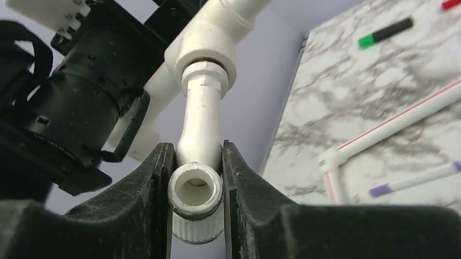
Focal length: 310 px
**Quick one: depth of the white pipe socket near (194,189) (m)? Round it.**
0.12 m.

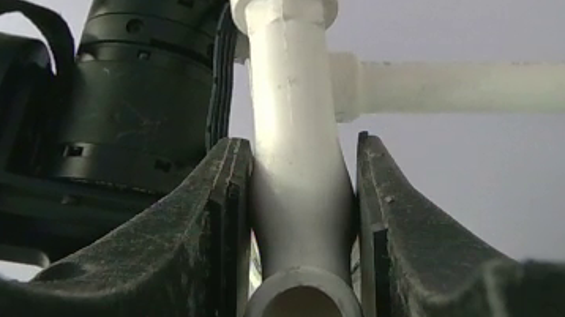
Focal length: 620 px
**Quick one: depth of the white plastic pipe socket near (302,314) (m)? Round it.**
0.11 m.

